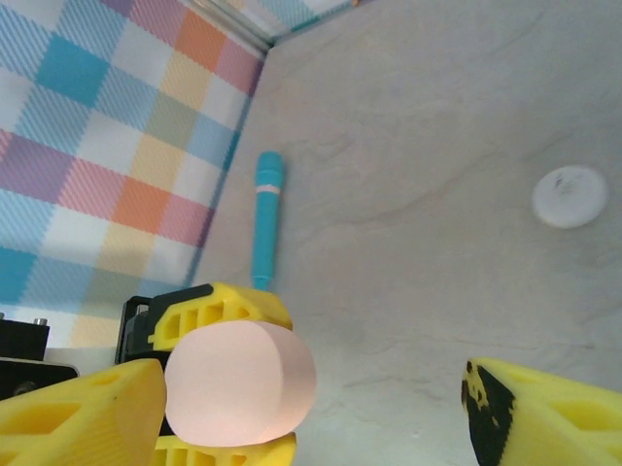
Teleop check: in the wrist view, should I jog up or down to line up with the pale pink earbud at <240, 378>, and how far (inches)?
Jog 0.9 inches down.
How far ahead of the fingertips is the pale pink earbud at <240, 378>, measured along the gripper's pointing direction (inches)?
About 0.9 inches, forward only.
How far should the hand move laterally to line up with the pale pink earbud at <240, 378> (inches)?
About 0.9 inches left.
